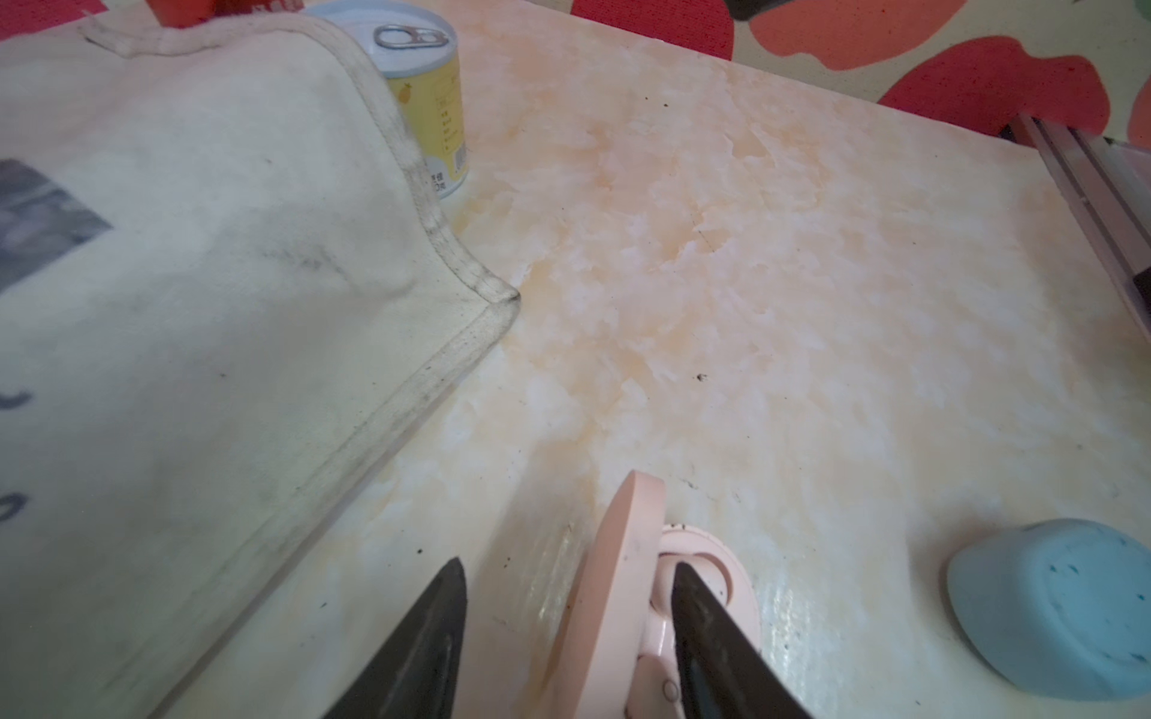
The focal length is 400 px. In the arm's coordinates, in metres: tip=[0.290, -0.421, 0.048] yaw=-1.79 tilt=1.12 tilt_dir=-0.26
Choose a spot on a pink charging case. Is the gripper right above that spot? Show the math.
Pink charging case: at (621, 597)
Going straight down, the gripper lands at: (557, 601)
Offset right in the picture ≈ 0.009 m
Offset up in the picture ≈ -0.005 m
Picture right, in the arm's axes = (cos(yaw), sin(yaw)) = (cos(-1.79), sin(-1.79)) = (-0.217, -0.976)
Picture up, in the arm's axes = (-sin(yaw), cos(yaw)) = (0.976, -0.217)
Move = offset right · picture right + offset up · picture up = 0.009 · (-0.217, -0.976) + (-0.005) · (0.976, -0.217) = (-0.007, -0.008) m
Target = tip + move = (0.290, -0.421) + (-0.007, -0.008) = (0.283, -0.429) m
Length of the move = √((-0.007)² + (-0.008)²) = 0.011 m
Lined up (within 0.02 m)? 0.011 < 0.02, so yes
